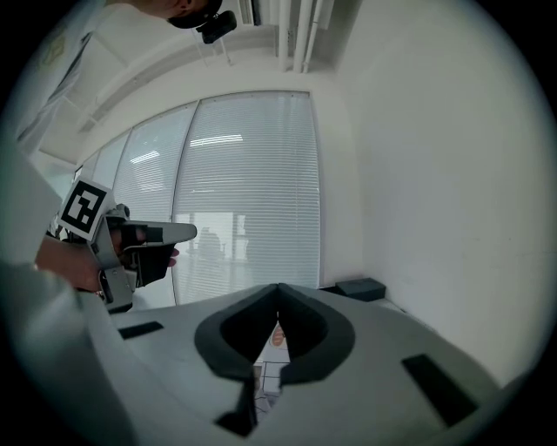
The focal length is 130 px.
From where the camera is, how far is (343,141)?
0.85 metres

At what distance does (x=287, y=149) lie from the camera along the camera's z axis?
85.8 centimetres

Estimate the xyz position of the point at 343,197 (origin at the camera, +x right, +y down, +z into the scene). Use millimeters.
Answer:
(424, -158, 815)

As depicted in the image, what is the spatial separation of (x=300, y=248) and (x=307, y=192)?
0.37 metres

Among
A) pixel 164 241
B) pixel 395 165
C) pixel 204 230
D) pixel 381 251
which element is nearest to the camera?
pixel 164 241

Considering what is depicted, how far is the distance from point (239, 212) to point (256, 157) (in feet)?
1.30

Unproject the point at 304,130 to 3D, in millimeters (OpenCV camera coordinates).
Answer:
(187, -688, 872)

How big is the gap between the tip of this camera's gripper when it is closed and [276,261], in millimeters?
724

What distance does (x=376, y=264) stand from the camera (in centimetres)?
63.8

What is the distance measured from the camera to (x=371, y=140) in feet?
2.13

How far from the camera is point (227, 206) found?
0.83 metres

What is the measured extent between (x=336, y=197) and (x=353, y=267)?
18.98 inches

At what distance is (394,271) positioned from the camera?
1.616 ft

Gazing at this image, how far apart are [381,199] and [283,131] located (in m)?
0.81

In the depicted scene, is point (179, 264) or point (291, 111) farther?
point (291, 111)

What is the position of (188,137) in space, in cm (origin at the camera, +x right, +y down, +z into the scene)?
(-76.5, -70.6, 86.5)

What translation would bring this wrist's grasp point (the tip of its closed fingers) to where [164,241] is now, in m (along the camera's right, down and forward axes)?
(-0.142, -0.026, 0.032)

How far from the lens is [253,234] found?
0.82 metres

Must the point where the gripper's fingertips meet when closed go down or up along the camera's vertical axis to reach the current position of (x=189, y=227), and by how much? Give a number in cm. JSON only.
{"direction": "up", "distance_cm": 4.3}

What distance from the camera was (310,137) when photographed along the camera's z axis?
2.842ft

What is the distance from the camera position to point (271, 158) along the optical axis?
0.85 m

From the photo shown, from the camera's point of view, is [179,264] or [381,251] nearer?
[381,251]

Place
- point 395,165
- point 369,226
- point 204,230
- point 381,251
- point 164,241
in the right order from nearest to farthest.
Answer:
1. point 164,241
2. point 395,165
3. point 381,251
4. point 369,226
5. point 204,230

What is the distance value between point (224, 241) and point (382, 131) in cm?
115.6

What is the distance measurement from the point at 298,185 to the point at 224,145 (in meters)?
0.62

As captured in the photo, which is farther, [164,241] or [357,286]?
[357,286]

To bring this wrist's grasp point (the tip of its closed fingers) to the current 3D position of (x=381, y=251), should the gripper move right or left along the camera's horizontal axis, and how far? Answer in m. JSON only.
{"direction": "right", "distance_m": 0.567}
